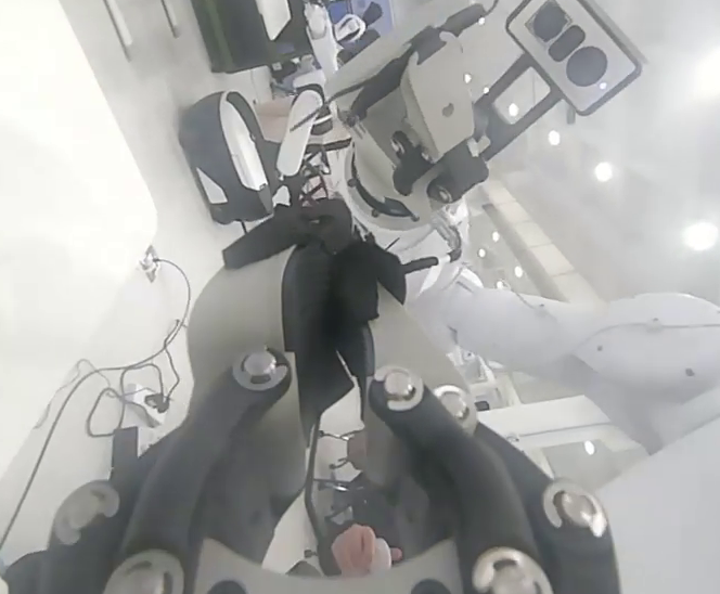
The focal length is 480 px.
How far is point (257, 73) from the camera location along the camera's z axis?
3860 mm

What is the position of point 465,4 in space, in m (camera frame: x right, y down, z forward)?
(0.035, -0.098, 0.155)

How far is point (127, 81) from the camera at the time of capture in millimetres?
1908

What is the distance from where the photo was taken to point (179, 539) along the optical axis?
0.07 m

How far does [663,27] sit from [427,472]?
213.47 inches

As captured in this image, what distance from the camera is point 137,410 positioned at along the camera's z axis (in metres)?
1.63

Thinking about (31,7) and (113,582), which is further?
(31,7)

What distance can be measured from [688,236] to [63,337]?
17.303ft

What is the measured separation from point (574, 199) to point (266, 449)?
247.49 inches

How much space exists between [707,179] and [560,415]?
8.647 ft

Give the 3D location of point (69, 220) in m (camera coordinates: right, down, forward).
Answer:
(-0.296, -0.080, 0.474)

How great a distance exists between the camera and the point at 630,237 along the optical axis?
5.16m

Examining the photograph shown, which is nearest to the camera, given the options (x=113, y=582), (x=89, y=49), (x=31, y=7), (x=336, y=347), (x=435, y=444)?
(x=113, y=582)

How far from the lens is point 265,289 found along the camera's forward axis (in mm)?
117

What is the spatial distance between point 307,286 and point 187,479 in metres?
0.06

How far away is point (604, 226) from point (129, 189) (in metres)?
5.72

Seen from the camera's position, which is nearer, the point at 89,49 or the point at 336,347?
the point at 336,347

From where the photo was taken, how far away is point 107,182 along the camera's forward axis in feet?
1.79

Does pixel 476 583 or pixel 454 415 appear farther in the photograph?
pixel 454 415

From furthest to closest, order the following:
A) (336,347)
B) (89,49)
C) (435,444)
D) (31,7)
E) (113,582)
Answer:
1. (89,49)
2. (31,7)
3. (336,347)
4. (435,444)
5. (113,582)

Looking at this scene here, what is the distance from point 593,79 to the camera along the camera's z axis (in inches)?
9.21

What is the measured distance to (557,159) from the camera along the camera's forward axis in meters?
5.82

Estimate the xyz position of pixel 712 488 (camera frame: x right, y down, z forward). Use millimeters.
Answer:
(196, 105, 288)
